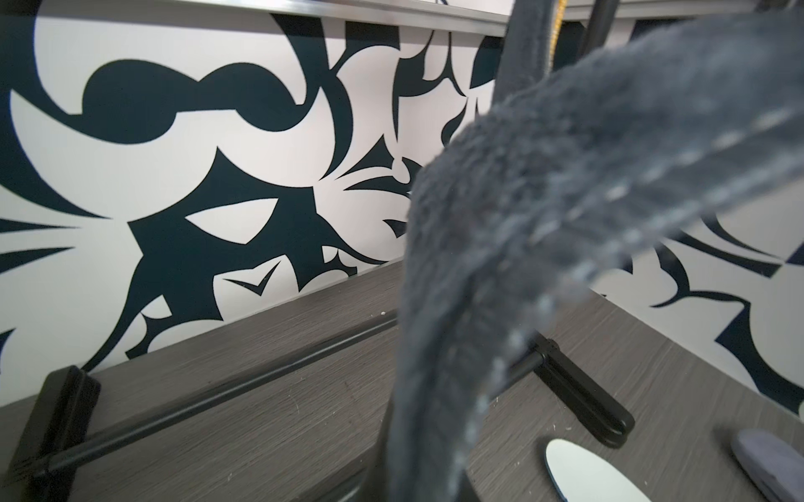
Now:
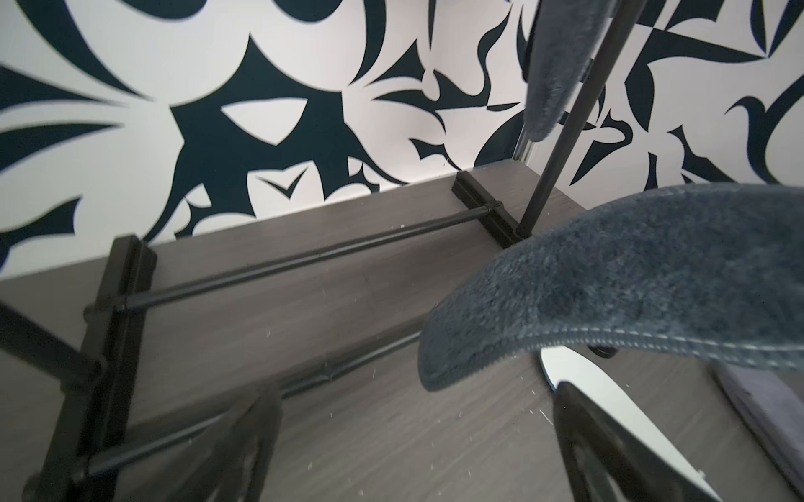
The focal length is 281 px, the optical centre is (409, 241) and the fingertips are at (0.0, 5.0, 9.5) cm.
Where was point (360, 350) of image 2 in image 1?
[340, 488]
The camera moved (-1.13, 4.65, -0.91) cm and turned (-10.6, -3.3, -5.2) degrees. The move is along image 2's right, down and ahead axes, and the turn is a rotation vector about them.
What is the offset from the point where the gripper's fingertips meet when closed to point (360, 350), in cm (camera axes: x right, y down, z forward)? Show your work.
Match in image 1: (340, 488)
Lens distortion: small, but non-square pixels can throw off triangulation
Depth ≈ 32.3 cm
Right of the camera ≈ -5.7 cm
Down from the camera ≈ 11.7 cm
Offset = (right, down, depth) − fingertips = (-5.7, 11.7, 32.3) − (0.0, 5.0, 9.5) = (-5.7, 6.7, 22.8) cm
Is that point where the fingertips would close? no
